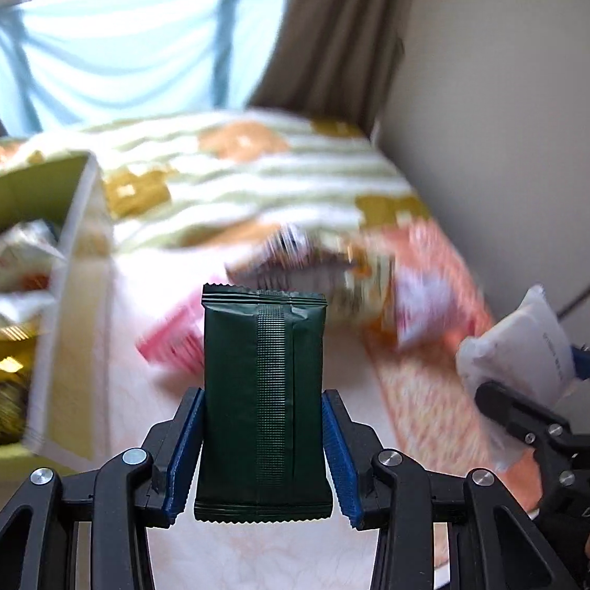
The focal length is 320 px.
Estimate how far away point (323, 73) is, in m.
1.01
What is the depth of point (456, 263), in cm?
36.7
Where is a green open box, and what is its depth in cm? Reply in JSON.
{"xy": [75, 288], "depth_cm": 20.1}
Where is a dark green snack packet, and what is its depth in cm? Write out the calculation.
Position in the image: (263, 403)
Edge pixels: (205, 403), (321, 407)
Size in the image = sqrt((321 - 205)**2 + (407 - 403)**2) = 116 px
Actual size ~ 4.1 cm
Depth = focal length * actual size / size in the image = 320 * 4.1 / 116 = 11.3 cm
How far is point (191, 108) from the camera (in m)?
1.21
